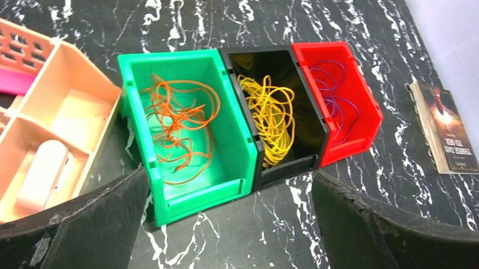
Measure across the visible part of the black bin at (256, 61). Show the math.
Actual size ≈ 18.1 cm
Opposite edges: (263, 47), (294, 175)
Size in the image = √((294 - 263)² + (175 - 47)²) = 132 px
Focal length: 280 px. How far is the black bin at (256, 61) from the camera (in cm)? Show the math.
Depth = focal length × actual size / size in the image = 280 × 18.1 / 132 = 38.4 cm
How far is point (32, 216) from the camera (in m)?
0.082
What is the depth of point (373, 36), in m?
0.645
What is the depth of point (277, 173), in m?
0.364
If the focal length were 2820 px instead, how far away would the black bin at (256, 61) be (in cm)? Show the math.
Depth = focal length × actual size / size in the image = 2820 × 18.1 / 132 = 386.7 cm
